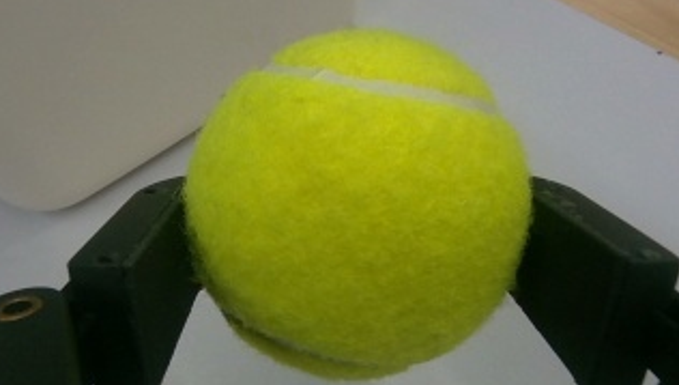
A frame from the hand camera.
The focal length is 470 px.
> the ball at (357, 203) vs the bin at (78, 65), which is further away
bin
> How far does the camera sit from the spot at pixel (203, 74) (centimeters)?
24.3
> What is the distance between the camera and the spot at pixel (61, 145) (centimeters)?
21.0
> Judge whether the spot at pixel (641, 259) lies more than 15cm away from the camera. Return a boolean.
false
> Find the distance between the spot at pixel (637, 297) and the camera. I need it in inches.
2.9
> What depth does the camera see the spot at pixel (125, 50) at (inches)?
8.0
